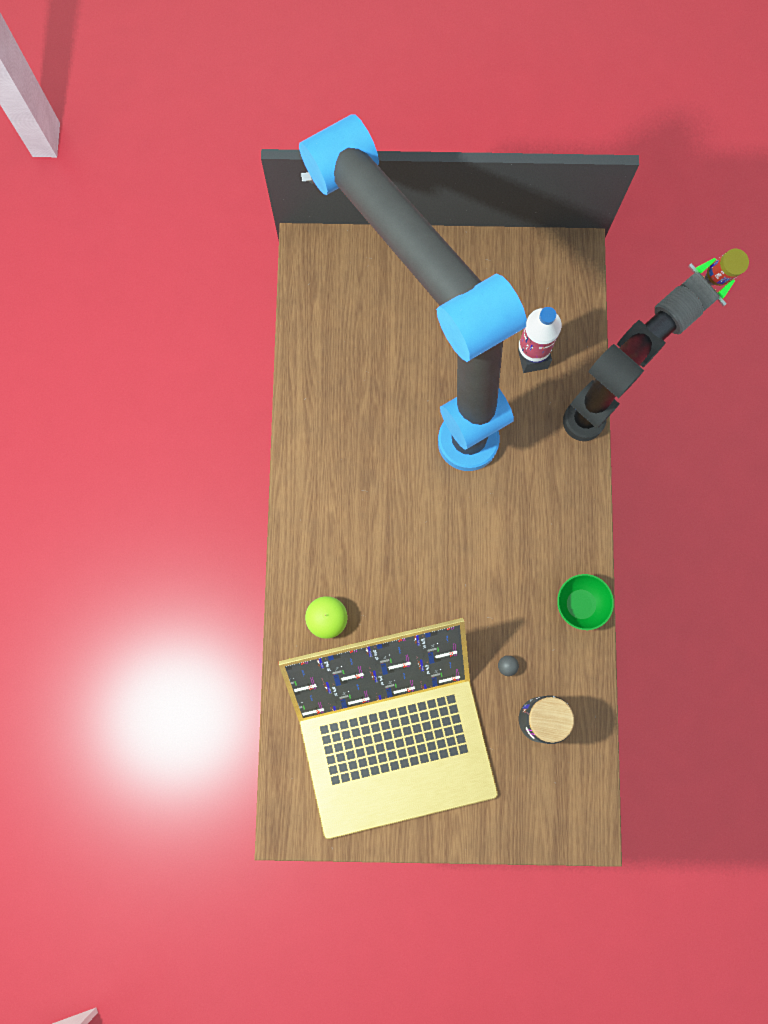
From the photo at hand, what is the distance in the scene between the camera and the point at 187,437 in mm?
2999

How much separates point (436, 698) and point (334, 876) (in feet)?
3.412

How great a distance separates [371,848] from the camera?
192.0 cm

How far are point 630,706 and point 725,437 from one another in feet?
2.724

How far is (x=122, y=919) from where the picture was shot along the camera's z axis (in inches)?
107.85

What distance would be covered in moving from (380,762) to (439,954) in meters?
1.062

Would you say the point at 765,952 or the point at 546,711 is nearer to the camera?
the point at 546,711

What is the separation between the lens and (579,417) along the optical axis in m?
2.010

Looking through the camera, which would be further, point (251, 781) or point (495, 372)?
point (251, 781)

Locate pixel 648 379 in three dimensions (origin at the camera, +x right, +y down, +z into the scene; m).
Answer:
(0.778, -0.390, 3.037)

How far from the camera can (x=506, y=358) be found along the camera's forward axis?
2.108 meters

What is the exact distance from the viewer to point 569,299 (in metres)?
2.134

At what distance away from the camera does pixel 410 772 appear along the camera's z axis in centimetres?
193.5

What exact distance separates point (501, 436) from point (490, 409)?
29.1cm

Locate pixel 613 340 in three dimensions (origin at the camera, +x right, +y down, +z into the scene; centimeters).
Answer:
(68.1, -50.9, 306.1)

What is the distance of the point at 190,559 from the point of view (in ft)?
9.610

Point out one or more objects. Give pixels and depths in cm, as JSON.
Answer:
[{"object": "bowl", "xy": [585, 602], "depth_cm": 200.7}, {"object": "laptop", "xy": [390, 728], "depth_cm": 195.1}]

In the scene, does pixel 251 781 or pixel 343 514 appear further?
pixel 251 781
